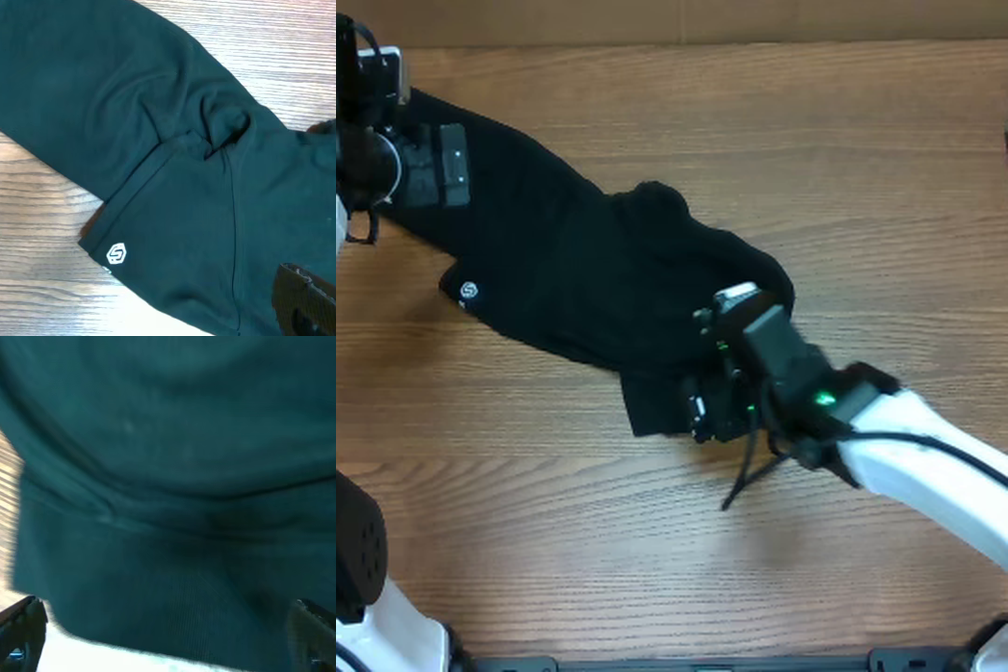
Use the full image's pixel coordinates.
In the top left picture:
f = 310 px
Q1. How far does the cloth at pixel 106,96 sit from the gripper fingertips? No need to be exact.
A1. 9 inches from the fingertips.

